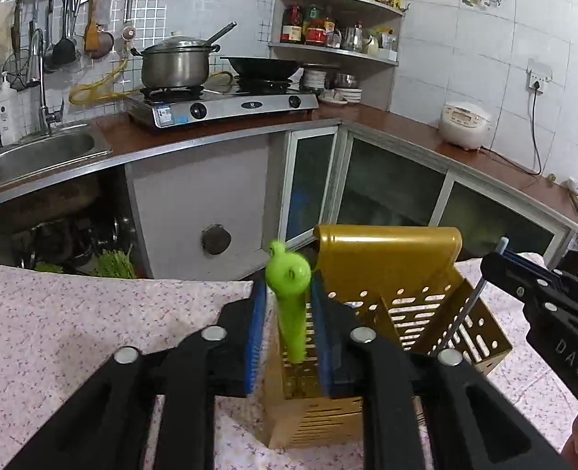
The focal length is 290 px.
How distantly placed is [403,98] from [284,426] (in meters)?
1.732

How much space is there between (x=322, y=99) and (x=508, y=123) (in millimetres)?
1053

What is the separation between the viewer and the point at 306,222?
141.7 centimetres

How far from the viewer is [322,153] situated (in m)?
1.222

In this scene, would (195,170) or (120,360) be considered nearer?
(120,360)

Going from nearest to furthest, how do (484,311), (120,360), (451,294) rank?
(120,360) < (484,311) < (451,294)

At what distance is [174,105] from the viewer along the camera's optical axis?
0.724m

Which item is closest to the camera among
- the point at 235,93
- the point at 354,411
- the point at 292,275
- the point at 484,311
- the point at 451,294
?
the point at 292,275

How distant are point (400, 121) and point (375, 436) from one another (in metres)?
1.544

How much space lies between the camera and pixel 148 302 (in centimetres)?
29.0

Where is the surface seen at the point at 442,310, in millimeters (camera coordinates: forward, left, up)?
(213, -129, -66)

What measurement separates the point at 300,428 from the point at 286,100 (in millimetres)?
1071

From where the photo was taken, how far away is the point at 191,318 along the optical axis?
0.283m

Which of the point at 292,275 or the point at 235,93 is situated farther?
the point at 235,93

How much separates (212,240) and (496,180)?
1081 mm

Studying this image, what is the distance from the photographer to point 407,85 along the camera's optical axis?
1402mm

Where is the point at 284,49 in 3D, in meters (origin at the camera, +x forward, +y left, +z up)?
(1.402, 0.024, 1.055)

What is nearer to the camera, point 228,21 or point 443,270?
point 443,270

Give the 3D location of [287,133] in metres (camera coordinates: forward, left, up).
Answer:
(1.012, 0.006, 0.372)

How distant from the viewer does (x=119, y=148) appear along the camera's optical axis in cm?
65.5

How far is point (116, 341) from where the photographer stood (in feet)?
0.788

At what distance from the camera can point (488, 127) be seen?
0.975 meters

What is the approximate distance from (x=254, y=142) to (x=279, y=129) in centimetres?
11.0
